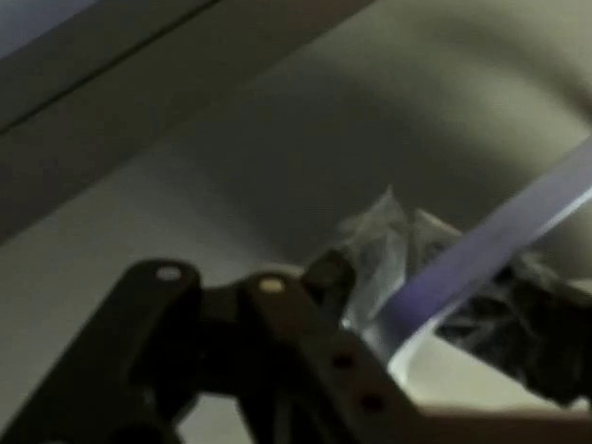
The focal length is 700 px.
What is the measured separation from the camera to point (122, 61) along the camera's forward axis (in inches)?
11.62

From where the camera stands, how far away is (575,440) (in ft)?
0.295

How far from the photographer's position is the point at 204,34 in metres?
0.294

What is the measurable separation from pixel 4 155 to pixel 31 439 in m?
0.214

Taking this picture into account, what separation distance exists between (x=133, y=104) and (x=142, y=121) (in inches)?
0.41

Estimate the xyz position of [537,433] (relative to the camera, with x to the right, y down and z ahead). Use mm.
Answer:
(31, 28, 95)

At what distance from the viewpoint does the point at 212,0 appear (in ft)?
1.000

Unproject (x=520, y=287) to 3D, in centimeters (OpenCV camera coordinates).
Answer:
(4.1, 1.2, 13.2)

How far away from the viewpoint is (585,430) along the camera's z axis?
0.294ft

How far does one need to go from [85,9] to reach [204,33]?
0.207 feet

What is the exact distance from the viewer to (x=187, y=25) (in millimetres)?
297

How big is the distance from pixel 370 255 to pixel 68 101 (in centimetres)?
18.4

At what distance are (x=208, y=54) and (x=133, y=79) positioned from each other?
0.033 meters

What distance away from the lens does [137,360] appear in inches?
4.00

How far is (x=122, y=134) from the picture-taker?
273mm

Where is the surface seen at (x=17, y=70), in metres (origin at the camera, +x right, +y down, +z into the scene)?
(-0.121, -0.066, 0.296)

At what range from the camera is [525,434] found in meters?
0.095
